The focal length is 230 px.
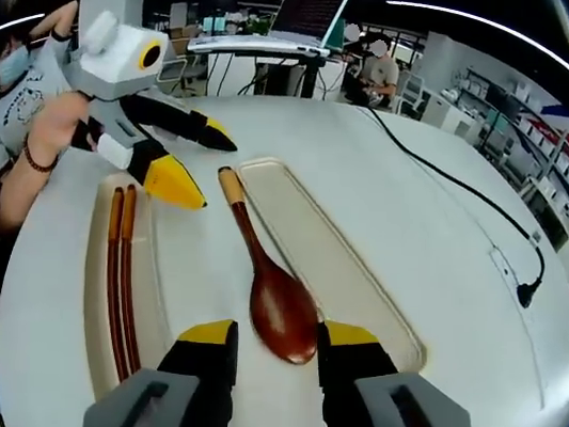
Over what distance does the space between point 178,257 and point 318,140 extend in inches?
9.91

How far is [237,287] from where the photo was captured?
141 millimetres

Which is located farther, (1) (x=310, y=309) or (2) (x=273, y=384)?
(1) (x=310, y=309)

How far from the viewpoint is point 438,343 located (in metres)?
0.126

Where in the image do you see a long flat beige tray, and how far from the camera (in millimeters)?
(357,275), 162 millimeters

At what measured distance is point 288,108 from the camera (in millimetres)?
398

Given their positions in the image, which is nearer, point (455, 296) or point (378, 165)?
point (455, 296)

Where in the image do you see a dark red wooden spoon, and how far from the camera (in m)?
(271, 286), 0.134 m

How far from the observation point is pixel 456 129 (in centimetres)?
238.3

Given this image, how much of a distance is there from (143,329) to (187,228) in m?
0.086

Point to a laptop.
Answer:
(314, 9)

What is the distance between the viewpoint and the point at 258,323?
121mm

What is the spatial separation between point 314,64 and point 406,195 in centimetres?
45.8

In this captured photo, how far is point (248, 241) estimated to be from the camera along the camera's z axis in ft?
0.551

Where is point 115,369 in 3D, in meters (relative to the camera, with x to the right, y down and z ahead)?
(-0.099, 0.091, 0.079)

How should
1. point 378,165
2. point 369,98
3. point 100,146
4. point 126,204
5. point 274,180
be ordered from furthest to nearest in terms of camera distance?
1. point 369,98
2. point 378,165
3. point 274,180
4. point 126,204
5. point 100,146

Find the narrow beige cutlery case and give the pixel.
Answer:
[95, 329]

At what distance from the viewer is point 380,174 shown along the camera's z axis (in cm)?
28.1

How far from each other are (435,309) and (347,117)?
1.276 feet

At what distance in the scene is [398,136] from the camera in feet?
1.372

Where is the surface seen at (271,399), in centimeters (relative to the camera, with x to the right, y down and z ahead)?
(-0.6, 10.3, 9.3)
